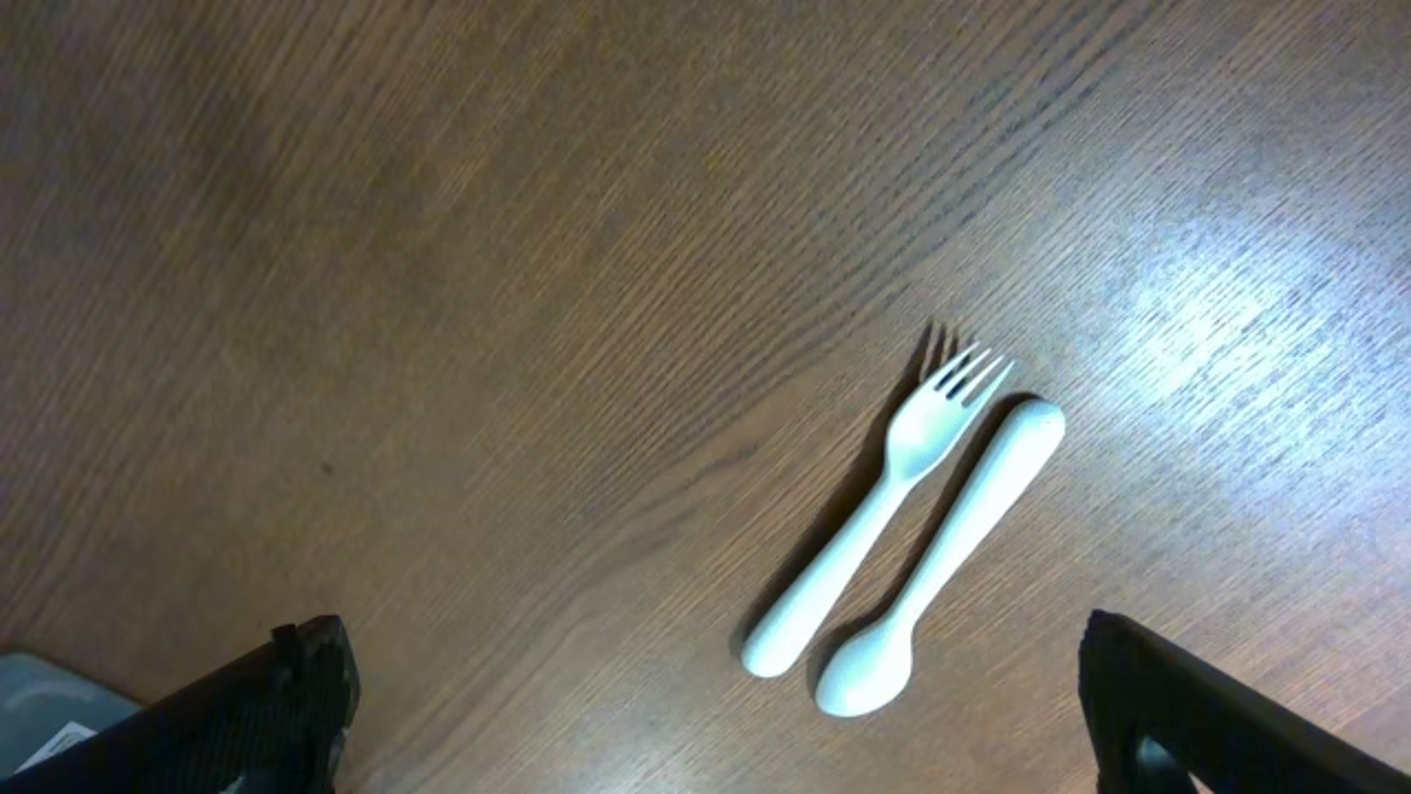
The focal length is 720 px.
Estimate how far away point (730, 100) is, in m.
0.222
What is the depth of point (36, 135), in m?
0.227
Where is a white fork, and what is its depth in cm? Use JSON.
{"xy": [933, 417], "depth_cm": 25.4}
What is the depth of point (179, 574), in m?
0.285
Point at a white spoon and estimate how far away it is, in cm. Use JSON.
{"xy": [869, 664], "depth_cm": 29.1}
